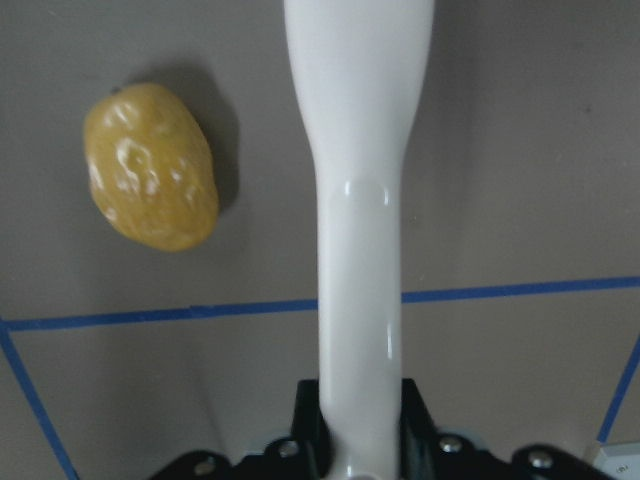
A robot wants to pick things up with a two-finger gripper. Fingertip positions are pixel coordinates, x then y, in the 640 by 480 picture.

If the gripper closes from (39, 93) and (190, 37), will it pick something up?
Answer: No

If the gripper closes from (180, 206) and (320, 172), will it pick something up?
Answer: No

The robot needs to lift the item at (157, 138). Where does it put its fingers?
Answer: [[84, 175], [232, 157]]

